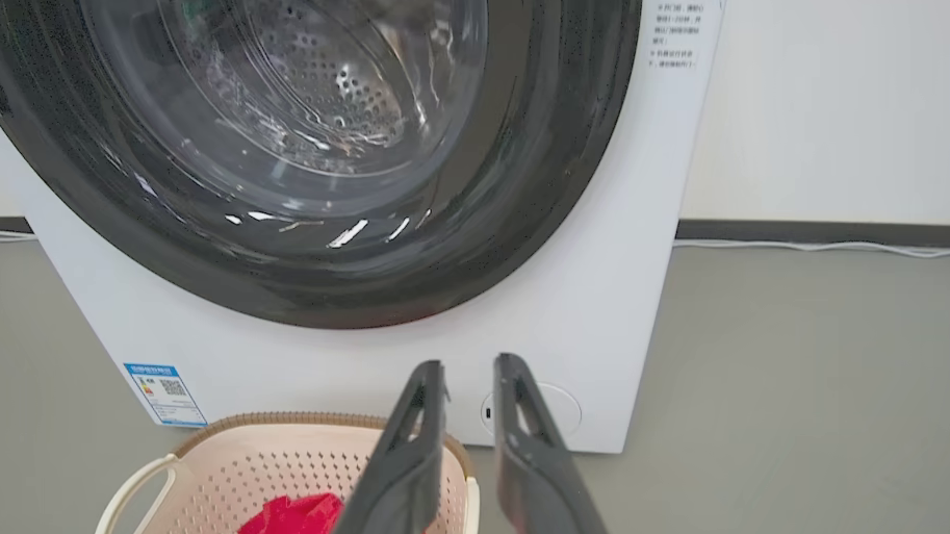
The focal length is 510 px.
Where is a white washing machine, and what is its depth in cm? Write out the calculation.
Location: (339, 111)
Opposite edges: (8, 181), (684, 181)
Size in the image = 684 - 8 = 676 px
Physical size: about 60.6 cm
Distance from the camera = focal length * physical size / size in the image = 510 * 60.6 / 676 = 45.7 cm
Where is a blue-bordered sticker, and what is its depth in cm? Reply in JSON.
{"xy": [158, 382], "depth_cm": 62.6}
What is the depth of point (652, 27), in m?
0.34
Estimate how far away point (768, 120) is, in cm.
87.5
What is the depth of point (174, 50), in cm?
42.6
